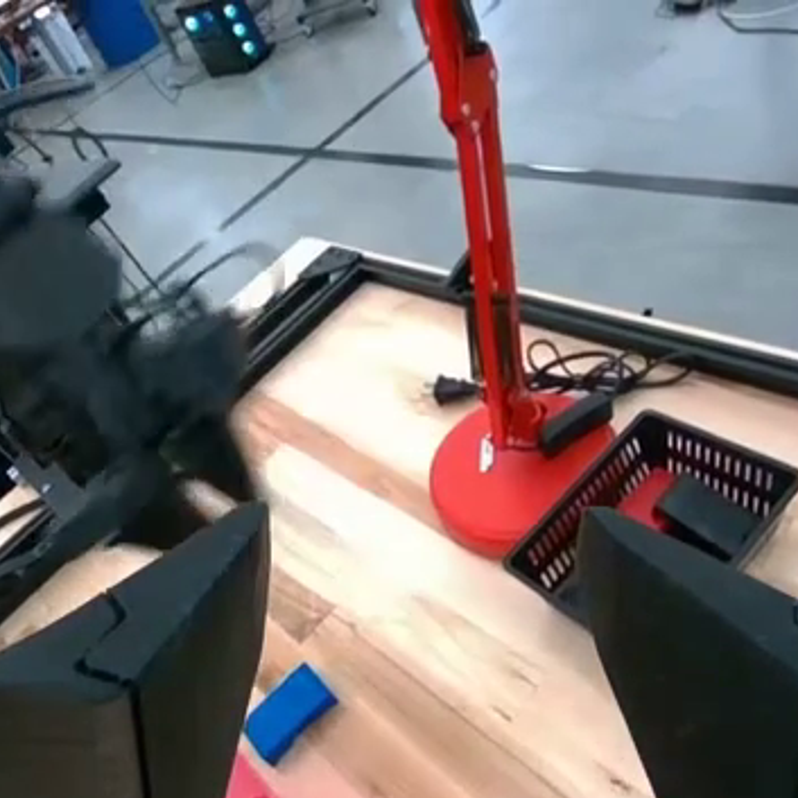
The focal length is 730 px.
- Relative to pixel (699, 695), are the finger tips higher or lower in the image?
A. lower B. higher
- B
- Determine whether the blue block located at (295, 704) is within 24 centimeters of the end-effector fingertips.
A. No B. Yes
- A
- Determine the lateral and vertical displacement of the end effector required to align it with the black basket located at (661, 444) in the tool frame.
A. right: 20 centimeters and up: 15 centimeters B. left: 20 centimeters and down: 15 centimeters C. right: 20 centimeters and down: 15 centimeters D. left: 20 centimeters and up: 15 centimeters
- C
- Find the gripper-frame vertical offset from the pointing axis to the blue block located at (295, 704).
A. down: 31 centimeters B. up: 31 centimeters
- A
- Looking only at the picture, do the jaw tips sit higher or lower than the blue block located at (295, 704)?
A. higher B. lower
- A
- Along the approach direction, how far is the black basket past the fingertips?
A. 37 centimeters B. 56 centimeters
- A
